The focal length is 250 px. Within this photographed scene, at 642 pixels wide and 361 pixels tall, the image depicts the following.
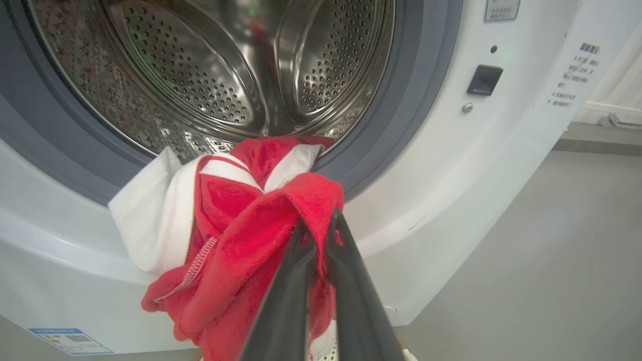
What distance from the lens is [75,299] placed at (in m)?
0.269

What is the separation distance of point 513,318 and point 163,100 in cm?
92.1

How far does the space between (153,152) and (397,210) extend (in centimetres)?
28.9

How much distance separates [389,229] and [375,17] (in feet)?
1.375

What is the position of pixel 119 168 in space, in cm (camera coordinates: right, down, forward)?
(-19.0, -2.4, 22.3)

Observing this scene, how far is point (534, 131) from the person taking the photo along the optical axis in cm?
21.3

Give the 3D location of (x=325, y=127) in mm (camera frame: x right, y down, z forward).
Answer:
(10, -155, 563)

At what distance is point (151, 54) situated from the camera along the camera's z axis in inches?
18.08

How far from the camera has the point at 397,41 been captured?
7.70 inches

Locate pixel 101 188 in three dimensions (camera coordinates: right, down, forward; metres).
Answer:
(-0.191, -0.005, 0.205)

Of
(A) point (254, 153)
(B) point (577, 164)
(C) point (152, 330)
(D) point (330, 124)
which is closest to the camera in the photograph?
(A) point (254, 153)

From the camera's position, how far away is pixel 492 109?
21.1cm

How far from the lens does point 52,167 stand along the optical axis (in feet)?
0.599

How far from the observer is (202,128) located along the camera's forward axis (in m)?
0.537

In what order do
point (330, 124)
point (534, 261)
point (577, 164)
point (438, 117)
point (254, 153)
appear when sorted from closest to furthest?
point (438, 117) → point (254, 153) → point (330, 124) → point (534, 261) → point (577, 164)

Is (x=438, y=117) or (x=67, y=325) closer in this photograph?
(x=438, y=117)

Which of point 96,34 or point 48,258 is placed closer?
point 48,258

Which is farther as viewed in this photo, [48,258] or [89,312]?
[89,312]

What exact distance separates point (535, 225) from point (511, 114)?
2.800 feet

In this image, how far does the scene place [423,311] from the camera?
1.787 ft

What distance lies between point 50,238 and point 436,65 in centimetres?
37.4

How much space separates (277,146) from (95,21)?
41.1 cm

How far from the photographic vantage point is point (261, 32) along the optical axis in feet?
1.489
